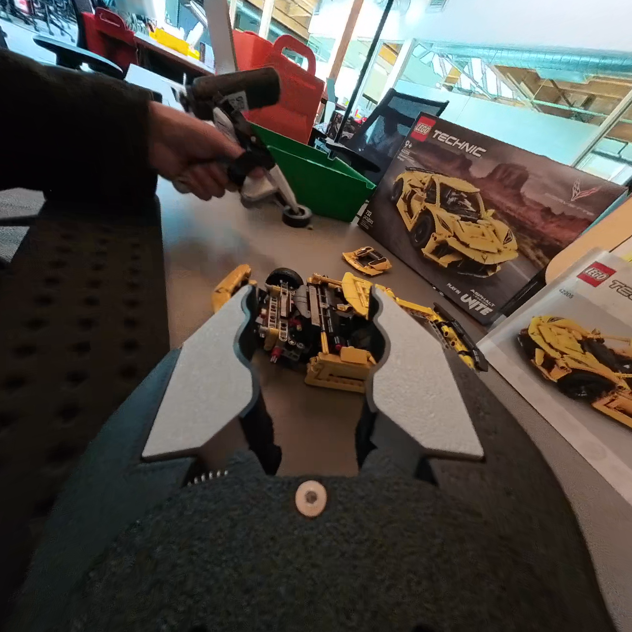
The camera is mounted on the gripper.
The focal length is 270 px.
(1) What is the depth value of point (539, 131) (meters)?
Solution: 3.341
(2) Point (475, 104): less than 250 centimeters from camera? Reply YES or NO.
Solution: NO
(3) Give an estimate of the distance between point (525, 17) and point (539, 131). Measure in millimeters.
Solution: 1377
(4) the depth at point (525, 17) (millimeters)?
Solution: 3273
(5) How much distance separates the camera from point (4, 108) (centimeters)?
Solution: 22.0
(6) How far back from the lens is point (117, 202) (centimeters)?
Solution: 29.7
